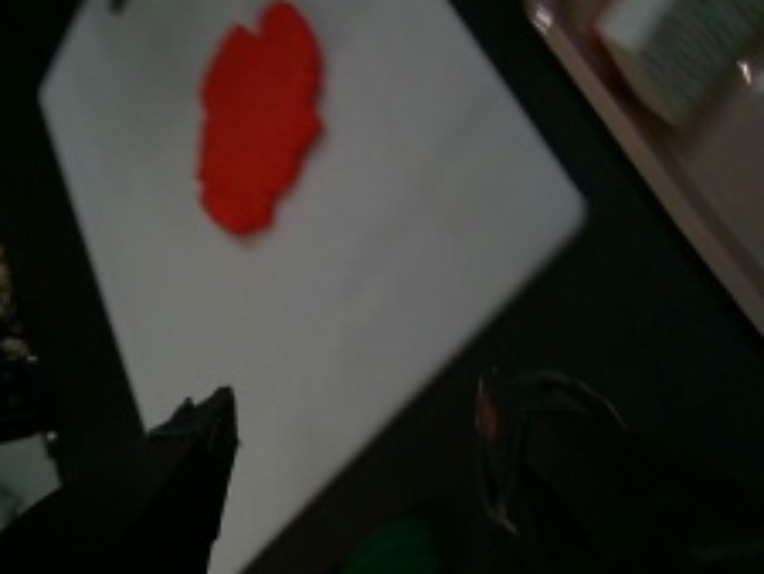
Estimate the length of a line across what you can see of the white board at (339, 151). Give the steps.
Real span ≈ 29.9 cm
Edge pixels: (105, 311), (481, 55)
Span in the image = √((481 − 105)² + (311 − 55)²) = 455 px
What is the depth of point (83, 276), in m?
0.428
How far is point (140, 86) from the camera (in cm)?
40.5
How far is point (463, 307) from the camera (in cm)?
25.5
